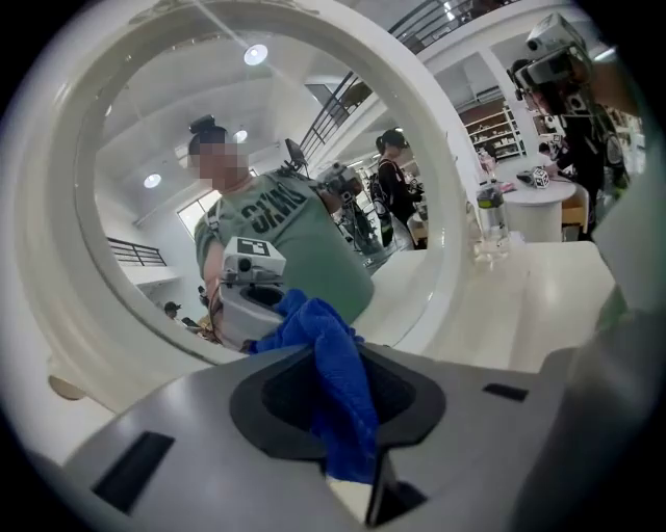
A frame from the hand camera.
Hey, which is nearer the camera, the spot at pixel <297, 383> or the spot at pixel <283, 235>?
spot at pixel <297, 383>

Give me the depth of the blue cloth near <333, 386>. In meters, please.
0.073

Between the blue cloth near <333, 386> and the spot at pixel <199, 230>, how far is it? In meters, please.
0.602

